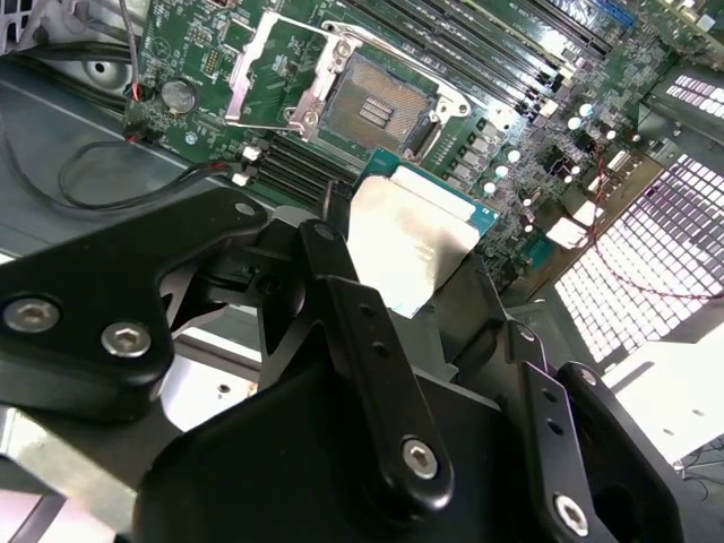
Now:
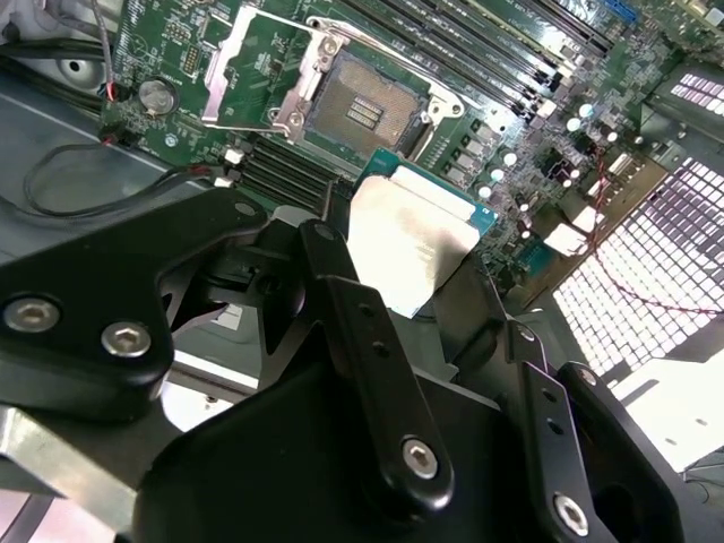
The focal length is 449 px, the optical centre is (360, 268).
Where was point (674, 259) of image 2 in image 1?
[669, 250]
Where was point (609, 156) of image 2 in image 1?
[608, 153]
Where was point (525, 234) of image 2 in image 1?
[528, 228]
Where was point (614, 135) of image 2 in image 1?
[613, 133]
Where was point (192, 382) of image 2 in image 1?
[216, 361]
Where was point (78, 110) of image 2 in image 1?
[102, 109]
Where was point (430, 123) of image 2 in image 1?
[438, 122]
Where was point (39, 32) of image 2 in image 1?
[66, 35]
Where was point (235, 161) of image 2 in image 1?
[253, 157]
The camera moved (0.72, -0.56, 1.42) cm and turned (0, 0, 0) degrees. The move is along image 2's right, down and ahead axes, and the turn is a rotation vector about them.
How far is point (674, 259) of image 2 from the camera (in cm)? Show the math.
Same point in image 1: (669, 250)
Lens distortion: small
Without the rotation = (669, 250) rotated by (0, 0, 0) degrees = (669, 250)
Parallax in y = 250 − 259 = -9 px, too small to triangulate
Depth by eye ≈ 23.0 cm
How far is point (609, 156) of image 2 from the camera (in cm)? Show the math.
Same point in image 1: (608, 153)
Lens distortion: small
Without the rotation = (608, 153) rotated by (0, 0, 0) degrees = (608, 153)
Parallax in y = 153 − 156 = -3 px, too small to triangulate
Depth by eye ≈ 27.5 cm
